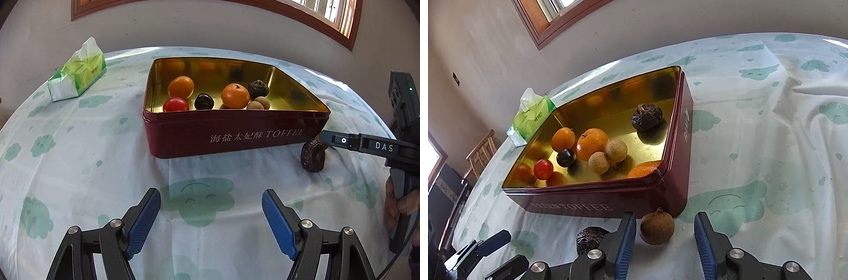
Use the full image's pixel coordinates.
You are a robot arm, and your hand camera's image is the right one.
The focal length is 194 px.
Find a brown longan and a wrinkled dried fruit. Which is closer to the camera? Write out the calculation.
Brown longan: pixel (657, 226), depth ≈ 11.5 cm
Wrinkled dried fruit: pixel (648, 117), depth ≈ 21.2 cm
Compare the depths: 11.5 < 21.2
Answer: brown longan
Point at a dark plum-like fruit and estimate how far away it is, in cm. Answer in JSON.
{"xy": [566, 157], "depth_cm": 22.9}
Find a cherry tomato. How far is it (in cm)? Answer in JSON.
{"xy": [543, 168], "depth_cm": 22.8}
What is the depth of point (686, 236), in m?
0.131
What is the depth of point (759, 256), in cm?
10.1
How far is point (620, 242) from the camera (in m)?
0.082
